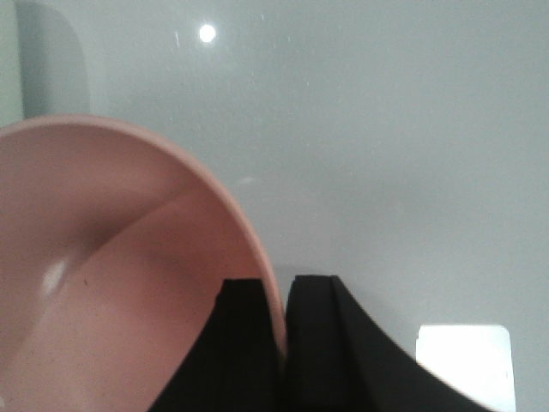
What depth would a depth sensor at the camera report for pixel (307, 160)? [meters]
Pixel (307, 160) has a depth from the camera of 0.220 m.

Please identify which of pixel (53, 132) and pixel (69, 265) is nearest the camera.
Depth-wise, of pixel (53, 132) and pixel (69, 265), the nearer is pixel (53, 132).

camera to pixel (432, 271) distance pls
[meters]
Pixel (432, 271) has a depth from the camera of 0.204 m.

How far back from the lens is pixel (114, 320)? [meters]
In camera coordinates, pixel (114, 320) has a depth of 0.163 m.

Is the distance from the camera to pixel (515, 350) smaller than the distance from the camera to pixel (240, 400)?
No.

